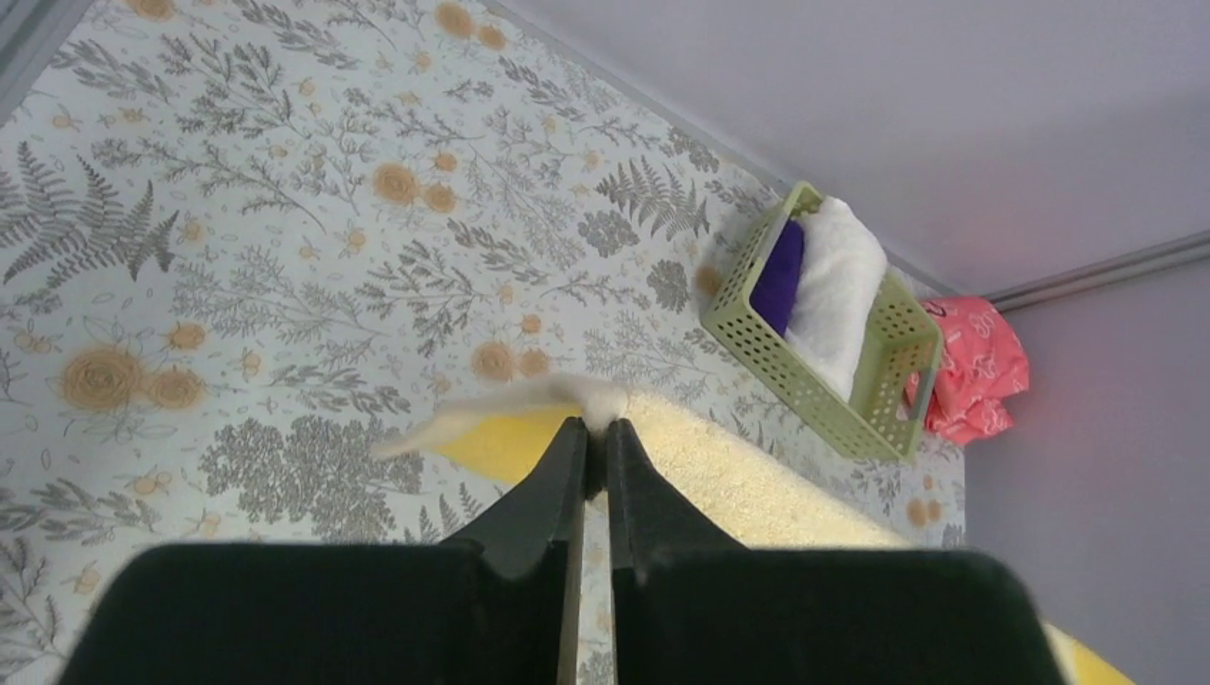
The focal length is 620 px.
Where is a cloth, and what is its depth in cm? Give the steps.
Pixel: (985, 364)
Endpoints: (975, 297), (977, 438)
Size in pixels = √((977 − 975)² + (438 − 297)²) = 141 px
Real size ≈ 20.8 cm
Depth = focal length × real size ÷ size in pixels = 620 × 20.8 ÷ 141 = 91.5 cm
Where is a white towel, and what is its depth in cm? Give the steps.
Pixel: (846, 257)
Endpoints: (796, 292), (872, 303)
Size in pixels = √((872 − 796)² + (303 − 292)²) = 77 px
Real size ≈ 8.7 cm
Depth = focal length × real size ÷ size in pixels = 620 × 8.7 ÷ 77 = 70.1 cm
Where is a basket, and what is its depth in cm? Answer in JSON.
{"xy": [863, 427], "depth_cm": 67.8}
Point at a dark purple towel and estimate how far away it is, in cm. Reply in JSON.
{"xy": [771, 300], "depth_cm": 67.5}
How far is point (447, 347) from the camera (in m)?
0.537
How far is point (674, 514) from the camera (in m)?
0.086
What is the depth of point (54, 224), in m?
0.414
